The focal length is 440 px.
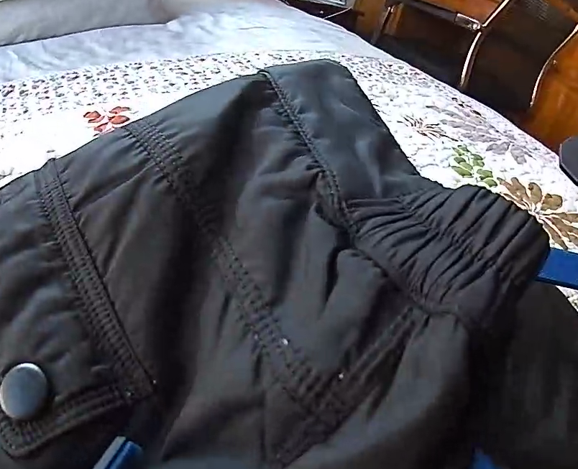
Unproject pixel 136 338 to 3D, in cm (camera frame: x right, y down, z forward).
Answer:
(-4.2, 2.8, 11.6)

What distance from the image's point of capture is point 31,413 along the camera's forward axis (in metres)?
0.098

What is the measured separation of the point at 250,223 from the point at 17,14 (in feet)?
2.485

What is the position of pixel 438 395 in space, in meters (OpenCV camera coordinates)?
(0.035, 0.036, 0.094)

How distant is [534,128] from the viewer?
150.7 centimetres

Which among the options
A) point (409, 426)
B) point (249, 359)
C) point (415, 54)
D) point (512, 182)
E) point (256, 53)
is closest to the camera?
point (409, 426)

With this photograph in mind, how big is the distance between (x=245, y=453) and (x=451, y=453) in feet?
0.175

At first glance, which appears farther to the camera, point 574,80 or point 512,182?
point 574,80

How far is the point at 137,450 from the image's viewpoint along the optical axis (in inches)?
3.86

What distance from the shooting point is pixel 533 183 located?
0.499 metres

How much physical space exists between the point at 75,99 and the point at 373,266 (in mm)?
468

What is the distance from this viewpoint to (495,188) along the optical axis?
447mm

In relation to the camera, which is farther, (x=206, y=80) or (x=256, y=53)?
(x=256, y=53)

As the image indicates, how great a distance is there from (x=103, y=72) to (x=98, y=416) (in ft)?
1.793

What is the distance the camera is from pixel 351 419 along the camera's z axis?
99 mm

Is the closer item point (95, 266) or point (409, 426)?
point (409, 426)

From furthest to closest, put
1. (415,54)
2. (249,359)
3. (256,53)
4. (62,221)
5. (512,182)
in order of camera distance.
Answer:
(415,54), (256,53), (512,182), (62,221), (249,359)

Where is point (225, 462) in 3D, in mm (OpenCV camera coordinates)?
(-16, 56, 100)

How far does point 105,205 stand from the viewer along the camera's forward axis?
13.9 centimetres

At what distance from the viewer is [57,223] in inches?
5.40

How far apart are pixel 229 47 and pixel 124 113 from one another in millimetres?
312

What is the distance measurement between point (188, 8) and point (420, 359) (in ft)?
3.325

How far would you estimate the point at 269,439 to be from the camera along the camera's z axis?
0.101 meters
